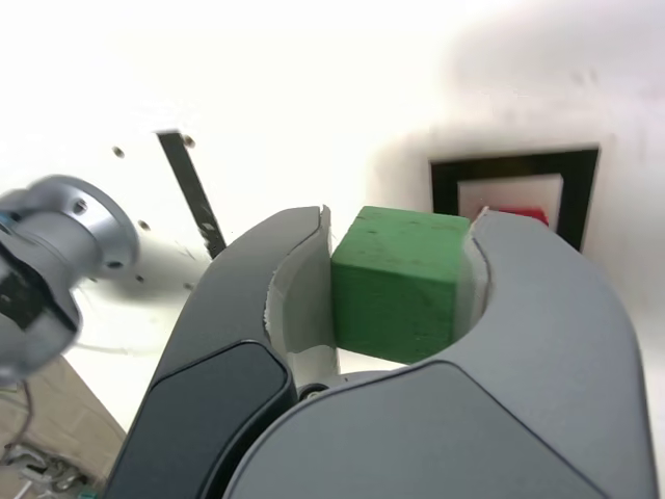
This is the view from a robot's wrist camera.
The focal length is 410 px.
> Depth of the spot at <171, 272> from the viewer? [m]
roughly 0.380 m
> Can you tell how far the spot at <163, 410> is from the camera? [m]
roughly 0.066 m
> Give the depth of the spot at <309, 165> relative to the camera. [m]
roughly 0.283 m
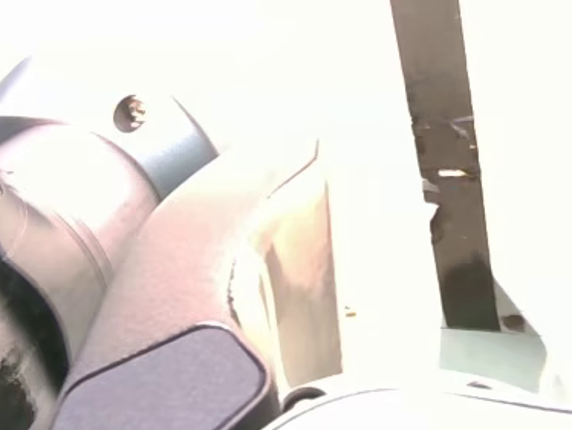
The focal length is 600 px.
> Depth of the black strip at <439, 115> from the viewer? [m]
roughly 0.178 m
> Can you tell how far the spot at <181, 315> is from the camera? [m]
roughly 0.077 m
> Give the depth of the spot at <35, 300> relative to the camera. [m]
roughly 0.166 m
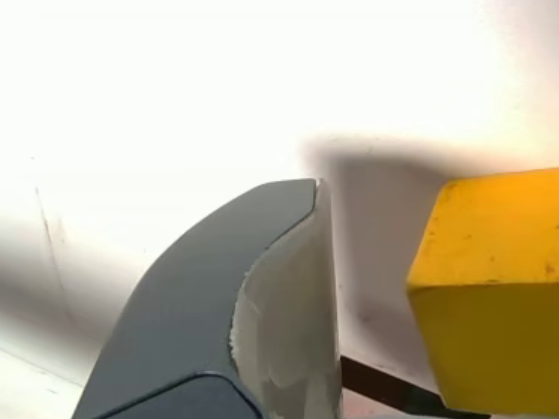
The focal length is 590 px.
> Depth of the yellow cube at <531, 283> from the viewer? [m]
roughly 0.101 m
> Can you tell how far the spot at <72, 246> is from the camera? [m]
roughly 0.230 m
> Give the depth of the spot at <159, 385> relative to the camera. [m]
roughly 0.074 m
